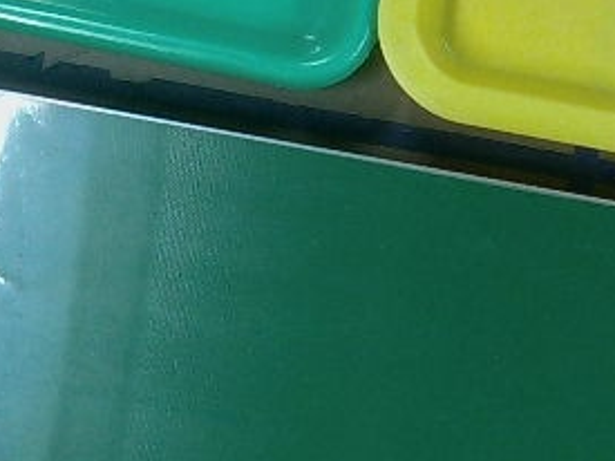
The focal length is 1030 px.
(1) Give the depth of pixel x=72, y=327 relative to the camera. Measure in cm.
Solution: 36.8 cm.
(2) Work out how far pixel x=180, y=5 is from the camera's viewpoint. Measure in cm.
Solution: 41.8 cm.
(3) Let me check the distance from pixel x=197, y=312 to pixel x=72, y=327. Measure in cm.
Solution: 4.4 cm.
(4) Of pixel x=211, y=383 and pixel x=177, y=90, which one is farther from the camera?
Solution: Pixel x=177, y=90.
